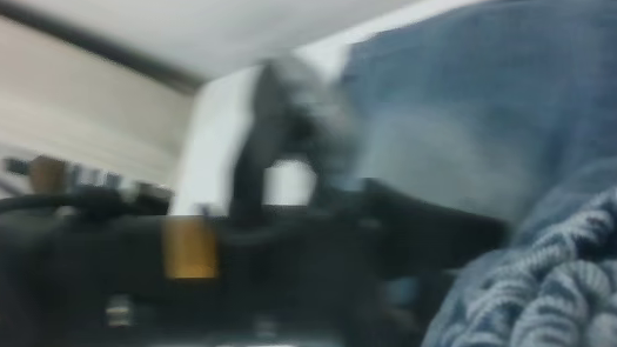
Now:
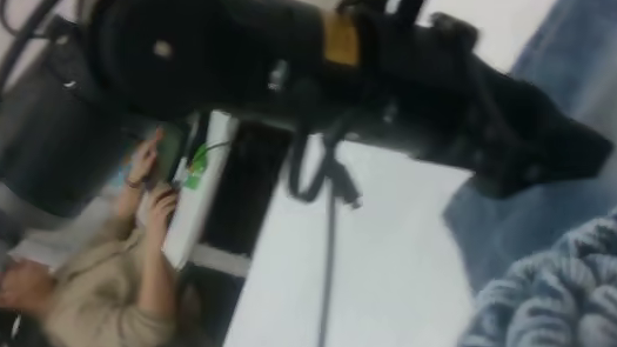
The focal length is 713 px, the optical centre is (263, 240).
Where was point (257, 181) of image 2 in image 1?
hidden
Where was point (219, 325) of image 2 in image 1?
out of view
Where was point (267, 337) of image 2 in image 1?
out of view
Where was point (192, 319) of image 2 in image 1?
out of view
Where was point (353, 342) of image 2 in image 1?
out of view
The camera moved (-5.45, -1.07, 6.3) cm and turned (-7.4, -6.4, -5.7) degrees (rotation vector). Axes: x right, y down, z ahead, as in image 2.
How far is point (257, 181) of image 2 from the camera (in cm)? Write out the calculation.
Match in image 1: hidden, so can't triangulate
Depth by eye ≈ 182.1 cm
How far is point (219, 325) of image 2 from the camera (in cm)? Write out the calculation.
Match in image 1: out of view, so can't triangulate
Depth by eye ≈ 204.7 cm
